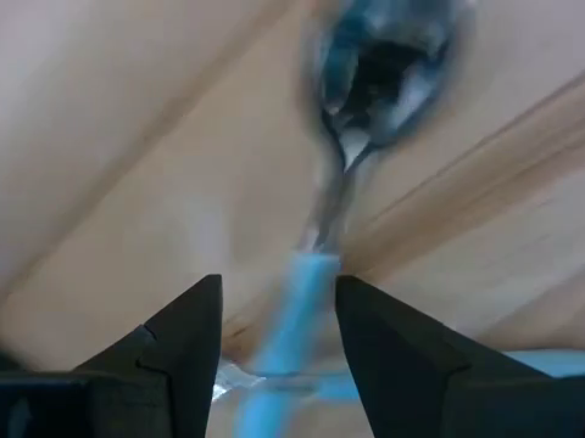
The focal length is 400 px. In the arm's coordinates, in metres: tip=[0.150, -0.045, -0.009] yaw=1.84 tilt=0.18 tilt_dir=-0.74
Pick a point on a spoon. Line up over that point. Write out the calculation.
Spoon: at (386, 61)
Spot straight below the gripper: (282, 281)
Gap right in the picture ≈ 0.021 m
Gap up in the picture ≈ 0.060 m
Picture right, in the arm's axes = (cos(yaw), sin(yaw)) = (cos(1.84), sin(1.84)) = (-0.266, 0.964)
Picture up, in the arm's axes = (-sin(yaw), cos(yaw)) = (-0.964, -0.266)
Move = gap right · picture right + gap up · picture up = 0.021 · (-0.266, 0.964) + 0.060 · (-0.964, -0.266) = (-0.063, 0.004) m
Target = tip + move = (0.150, -0.045) + (-0.063, 0.004) = (0.087, -0.041) m
Distance to move = √((-0.063)² + 0.004²) = 0.063 m
Lined up already (within 0.02 m)? 0.063 ≥ 0.02, so no
